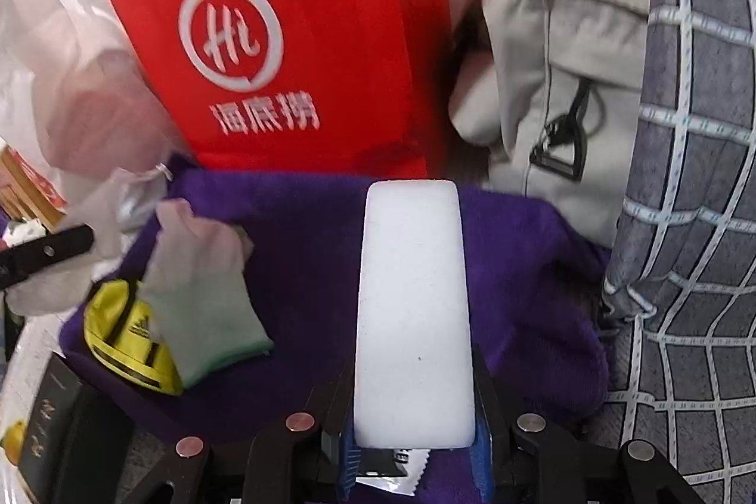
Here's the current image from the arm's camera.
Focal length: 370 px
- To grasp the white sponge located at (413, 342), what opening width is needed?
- About 2.9 centimetres.
